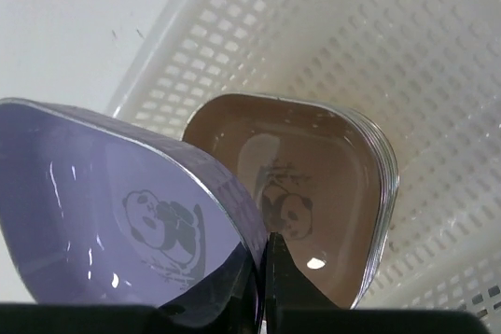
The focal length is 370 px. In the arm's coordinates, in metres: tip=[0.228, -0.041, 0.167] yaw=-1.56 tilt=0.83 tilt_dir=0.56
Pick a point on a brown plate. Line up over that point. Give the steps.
Brown plate: pixel (316, 198)
Spot straight below the gripper: (349, 198)
Offset right in the image ≈ -0.023 m
Offset up in the image ≈ -0.002 m
Image right, in the arm's axes = (cos(yaw), sin(yaw)) = (cos(-1.56), sin(-1.56)) = (0.011, -1.000)
Image up, in the arm's axes = (-sin(yaw), cos(yaw)) = (1.000, 0.011)
Move = offset right × image right + offset up × image up = -0.023 × (0.011, -1.000) + (-0.002) × (1.000, 0.011) = (-0.002, 0.023) m
Target = tip + move = (0.228, -0.041) + (-0.002, 0.023) = (0.226, -0.018) m
Length of the move = √((-0.002)² + 0.023²) = 0.023 m
Already lined up (within 0.02 m)? 0.023 ≥ 0.02, so no
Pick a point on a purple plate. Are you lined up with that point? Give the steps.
Purple plate: pixel (92, 207)
Spot straight below the gripper: (349, 198)
Offset right in the image ≈ -0.098 m
Offset up in the image ≈ 0.005 m (measured in the arm's xy plane; from this camera angle, the point appears below the landing spot)
Image right, in the arm's axes = (cos(yaw), sin(yaw)) = (cos(-1.56), sin(-1.56)) = (0.011, -1.000)
Image up, in the arm's axes = (-sin(yaw), cos(yaw)) = (1.000, 0.011)
Move = offset right × image right + offset up × image up = -0.098 × (0.011, -1.000) + 0.005 × (1.000, 0.011) = (0.004, 0.098) m
Target = tip + move = (0.228, -0.041) + (0.004, 0.098) = (0.232, 0.057) m
Length of the move = √(0.004² + 0.098²) = 0.098 m
Lined up (within 0.02 m)? 0.098 ≥ 0.02, so no
